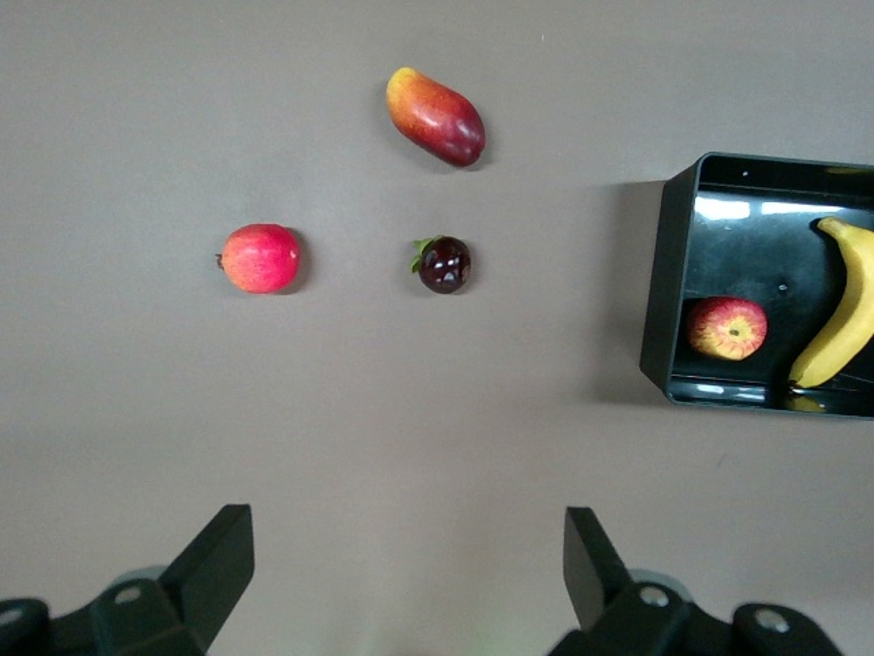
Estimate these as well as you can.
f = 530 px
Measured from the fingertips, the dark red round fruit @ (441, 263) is 41.4 cm away.
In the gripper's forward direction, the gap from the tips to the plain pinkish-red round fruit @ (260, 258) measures 39.1 cm.
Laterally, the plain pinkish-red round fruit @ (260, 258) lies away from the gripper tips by 17.7 cm left.
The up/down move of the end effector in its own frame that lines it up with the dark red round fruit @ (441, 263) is 10.1 cm up.
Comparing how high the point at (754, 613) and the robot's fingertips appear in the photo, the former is lower.
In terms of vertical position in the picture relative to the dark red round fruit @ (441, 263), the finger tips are further down.
